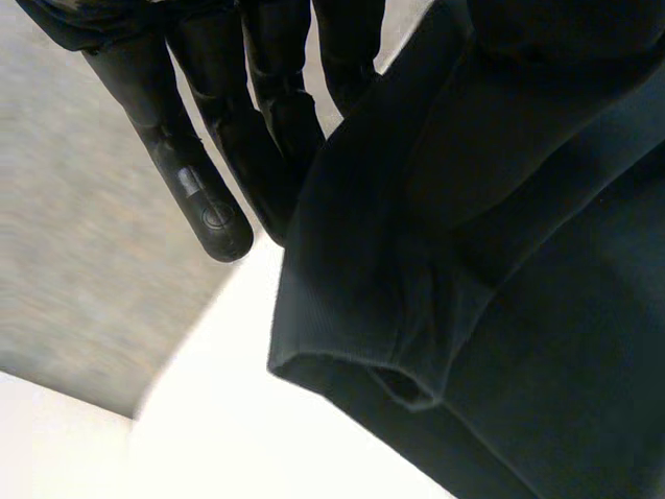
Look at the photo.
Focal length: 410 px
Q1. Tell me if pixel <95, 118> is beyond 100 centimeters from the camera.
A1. no

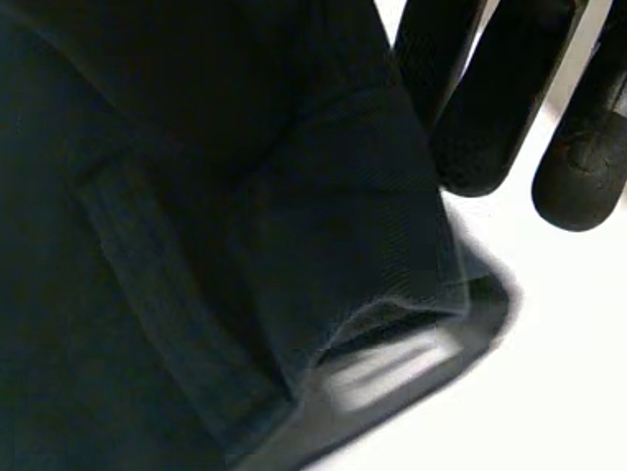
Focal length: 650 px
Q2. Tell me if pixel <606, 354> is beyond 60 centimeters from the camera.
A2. no

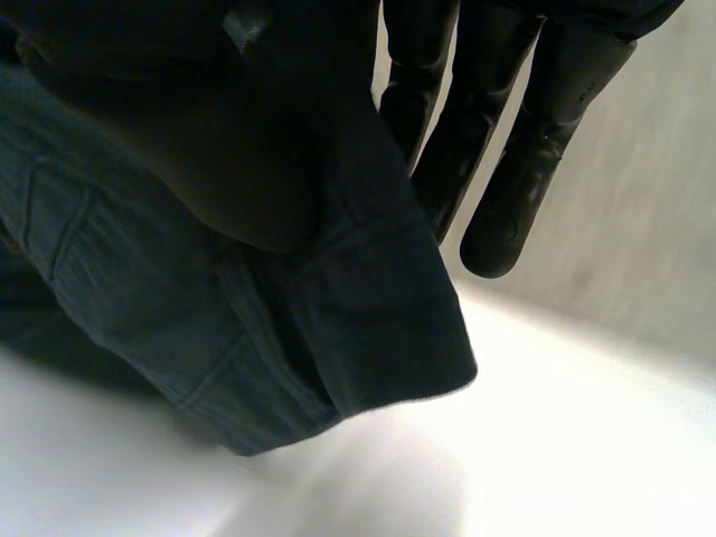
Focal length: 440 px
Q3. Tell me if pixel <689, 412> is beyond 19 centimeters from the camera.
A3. yes

